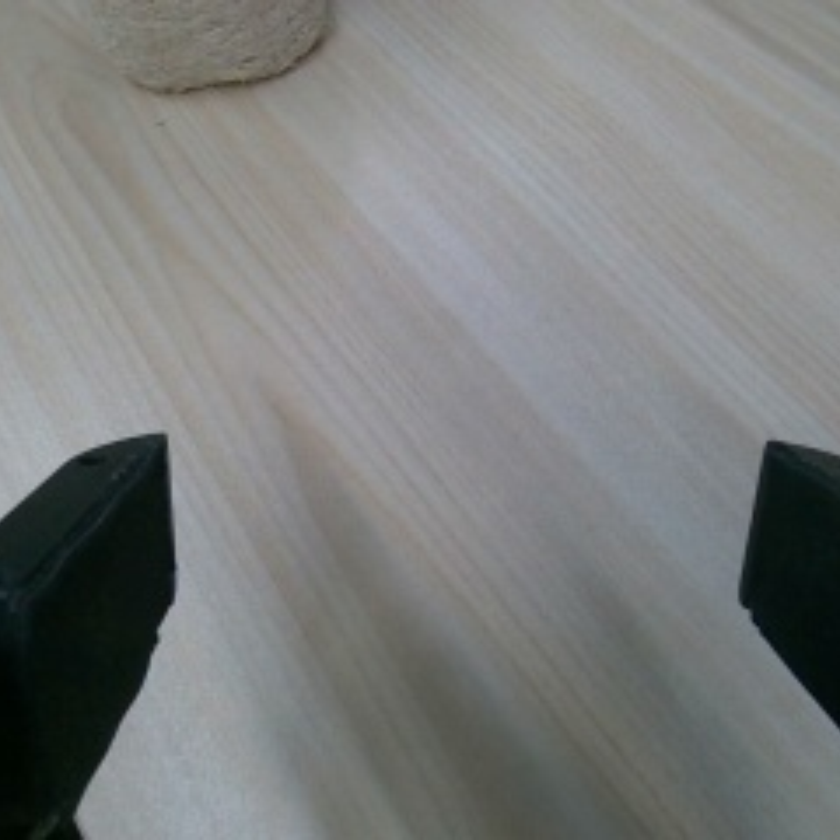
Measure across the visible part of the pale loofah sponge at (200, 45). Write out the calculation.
Actual span ≈ 4.8 cm
Edge pixels: (103, 45), (313, 45)
Span in pixels = 313 − 103 = 210 px
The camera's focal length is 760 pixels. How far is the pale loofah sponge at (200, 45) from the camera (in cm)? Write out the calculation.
Depth = focal length × actual span / span in pixels = 760 × 4.8 / 210 = 17.4 cm
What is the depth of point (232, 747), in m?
0.128
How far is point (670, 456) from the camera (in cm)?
13.8
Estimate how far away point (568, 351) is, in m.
0.148
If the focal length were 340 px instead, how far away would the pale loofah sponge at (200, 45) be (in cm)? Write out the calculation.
Depth = focal length × actual span / span in pixels = 340 × 4.8 / 210 = 7.8 cm
